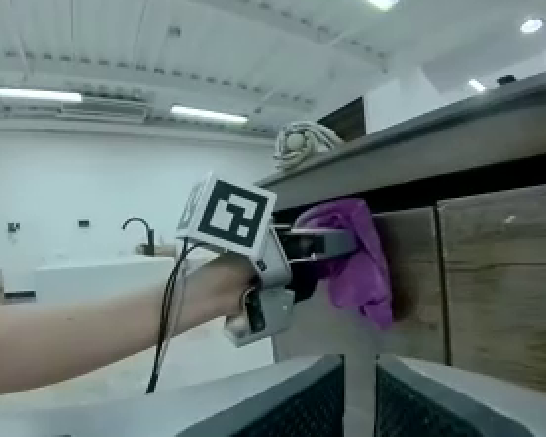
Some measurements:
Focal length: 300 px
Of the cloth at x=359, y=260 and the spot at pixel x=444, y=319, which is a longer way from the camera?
cloth at x=359, y=260
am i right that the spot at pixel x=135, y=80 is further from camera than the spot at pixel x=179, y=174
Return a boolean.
False
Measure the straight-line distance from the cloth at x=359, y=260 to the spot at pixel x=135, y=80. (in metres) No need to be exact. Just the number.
4.3
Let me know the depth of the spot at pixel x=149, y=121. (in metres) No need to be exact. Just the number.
4.9
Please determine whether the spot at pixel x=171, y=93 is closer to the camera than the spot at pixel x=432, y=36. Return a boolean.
False
